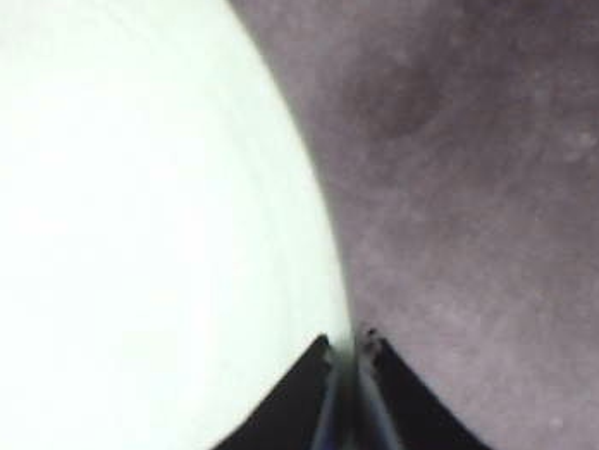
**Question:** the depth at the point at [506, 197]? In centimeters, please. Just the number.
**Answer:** 37.1

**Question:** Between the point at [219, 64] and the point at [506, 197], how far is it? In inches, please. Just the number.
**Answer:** 9.7

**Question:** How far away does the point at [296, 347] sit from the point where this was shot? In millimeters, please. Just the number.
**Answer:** 159

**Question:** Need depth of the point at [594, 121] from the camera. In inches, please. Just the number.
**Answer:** 13.7

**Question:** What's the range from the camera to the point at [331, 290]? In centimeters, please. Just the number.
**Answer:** 13.7

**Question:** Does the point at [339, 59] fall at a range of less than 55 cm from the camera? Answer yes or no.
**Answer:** yes

